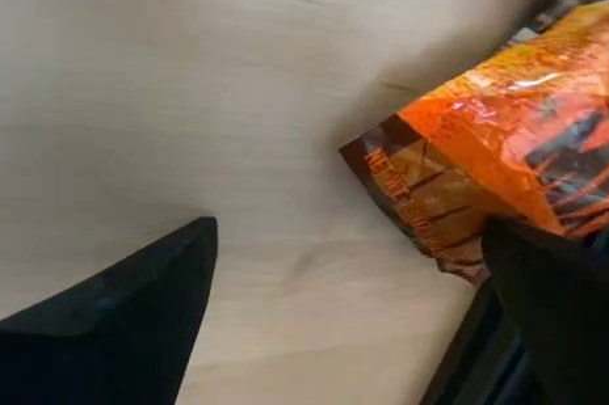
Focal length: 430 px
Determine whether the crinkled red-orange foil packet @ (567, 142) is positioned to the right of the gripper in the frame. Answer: yes
